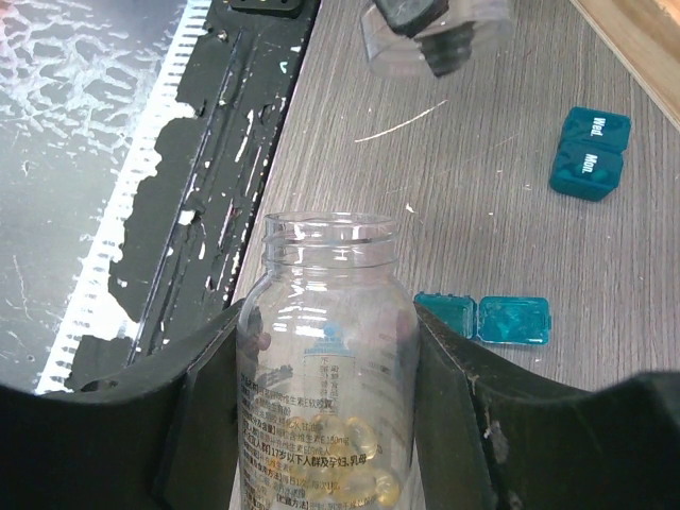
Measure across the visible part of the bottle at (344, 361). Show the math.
True span ~ 4.6 cm
Endpoints: (237, 361), (417, 361)
Span in the image = 417 - 237 = 180 px
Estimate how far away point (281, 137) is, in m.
0.342
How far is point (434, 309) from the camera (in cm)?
26.7
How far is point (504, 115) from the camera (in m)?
0.318
